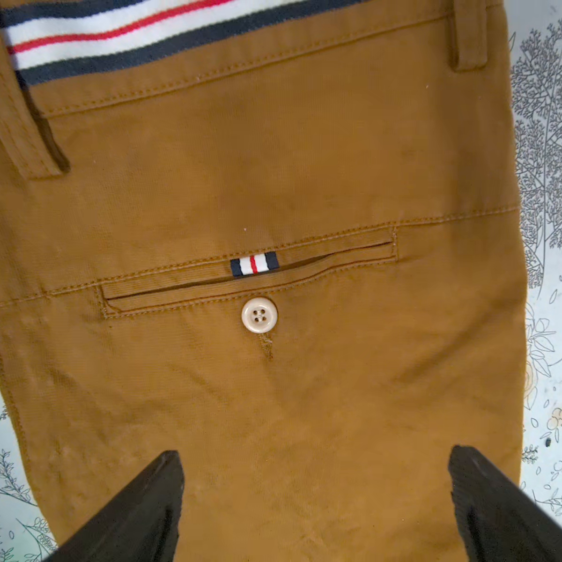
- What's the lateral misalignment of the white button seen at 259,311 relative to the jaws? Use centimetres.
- left by 2.5 centimetres
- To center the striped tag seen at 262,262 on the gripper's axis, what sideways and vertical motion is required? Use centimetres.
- left by 2.3 centimetres; up by 2.9 centimetres
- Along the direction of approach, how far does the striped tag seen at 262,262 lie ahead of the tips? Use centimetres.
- 7.2 centimetres
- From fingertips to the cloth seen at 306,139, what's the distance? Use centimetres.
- 11.4 centimetres
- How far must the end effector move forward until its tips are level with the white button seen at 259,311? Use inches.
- 2.6 inches
